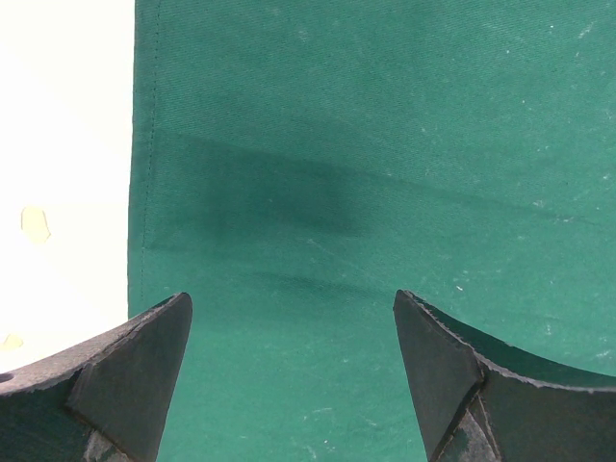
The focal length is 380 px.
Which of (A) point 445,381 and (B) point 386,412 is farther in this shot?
(B) point 386,412

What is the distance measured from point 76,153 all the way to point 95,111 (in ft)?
0.067

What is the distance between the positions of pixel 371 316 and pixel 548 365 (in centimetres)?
12.8

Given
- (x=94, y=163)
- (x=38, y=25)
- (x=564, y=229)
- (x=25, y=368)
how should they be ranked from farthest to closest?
(x=564, y=229), (x=94, y=163), (x=38, y=25), (x=25, y=368)

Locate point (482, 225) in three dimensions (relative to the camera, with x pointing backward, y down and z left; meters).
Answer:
(-0.180, -0.004, -0.081)

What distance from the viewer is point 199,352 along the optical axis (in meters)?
0.206

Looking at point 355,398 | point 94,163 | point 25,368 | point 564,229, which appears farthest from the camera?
point 355,398

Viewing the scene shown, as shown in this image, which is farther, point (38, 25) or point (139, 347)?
point (38, 25)

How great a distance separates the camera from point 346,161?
15.8 cm

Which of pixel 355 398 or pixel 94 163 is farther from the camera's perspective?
pixel 355 398

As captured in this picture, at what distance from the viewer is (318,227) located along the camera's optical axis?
173 mm

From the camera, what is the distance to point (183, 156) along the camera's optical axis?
0.151 metres

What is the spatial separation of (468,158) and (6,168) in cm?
19.3

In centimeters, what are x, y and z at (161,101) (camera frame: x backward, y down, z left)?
(-14.1, -5.0, 5.8)

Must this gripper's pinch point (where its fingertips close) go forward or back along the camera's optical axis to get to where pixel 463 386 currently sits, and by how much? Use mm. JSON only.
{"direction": "back", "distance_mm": 64}

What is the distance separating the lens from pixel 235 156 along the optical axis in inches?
6.02

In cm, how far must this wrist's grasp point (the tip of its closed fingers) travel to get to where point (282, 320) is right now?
5.6

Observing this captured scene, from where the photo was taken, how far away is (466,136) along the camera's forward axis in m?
0.158

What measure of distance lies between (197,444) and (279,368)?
0.296 feet

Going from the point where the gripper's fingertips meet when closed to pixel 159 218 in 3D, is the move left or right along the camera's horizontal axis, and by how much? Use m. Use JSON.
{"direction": "left", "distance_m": 0.060}

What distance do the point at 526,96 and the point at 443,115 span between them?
3.4 cm

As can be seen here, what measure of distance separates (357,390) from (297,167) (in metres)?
0.151

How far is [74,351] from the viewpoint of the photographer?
9.0cm

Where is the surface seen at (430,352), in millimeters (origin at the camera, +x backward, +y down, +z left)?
(-106, 34, -33)

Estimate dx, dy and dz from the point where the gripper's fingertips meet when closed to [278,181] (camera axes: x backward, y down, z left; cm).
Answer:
(-1.2, -4.7, 0.7)

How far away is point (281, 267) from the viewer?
7.14 inches

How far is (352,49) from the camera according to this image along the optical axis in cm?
13.7
